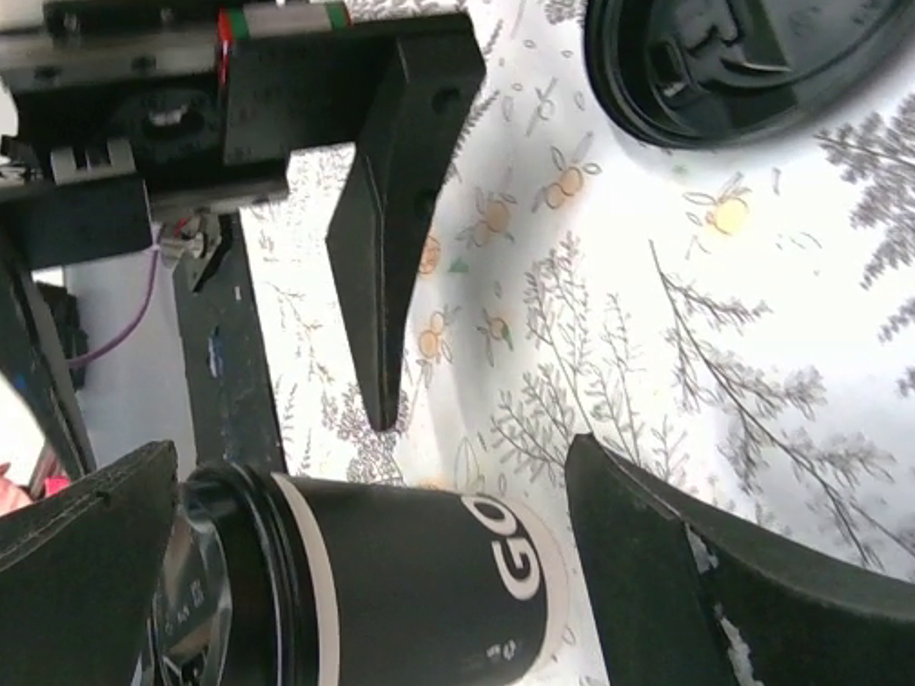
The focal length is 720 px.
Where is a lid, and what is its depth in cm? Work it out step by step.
Position in the image: (727, 31)
Edges: (585, 36), (903, 36)
Span in the image = 903 − 585 = 318 px
Physical span ≈ 8.0 cm
Depth = focal length × physical span / span in the image = 720 × 8.0 / 318 = 18.1 cm
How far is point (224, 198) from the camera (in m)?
0.231
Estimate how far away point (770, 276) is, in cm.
18.2
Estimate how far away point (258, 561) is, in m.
0.166
